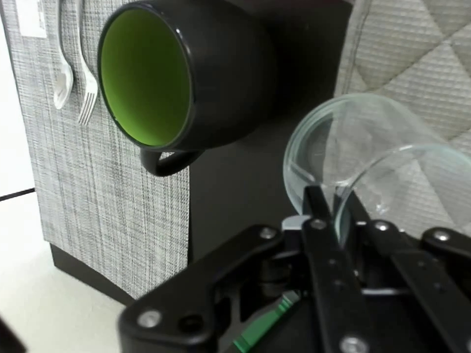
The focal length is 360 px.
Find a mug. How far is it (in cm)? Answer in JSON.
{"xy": [210, 78], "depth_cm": 20.4}
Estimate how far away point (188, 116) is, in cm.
20.5
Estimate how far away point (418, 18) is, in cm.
21.8
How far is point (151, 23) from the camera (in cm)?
21.8
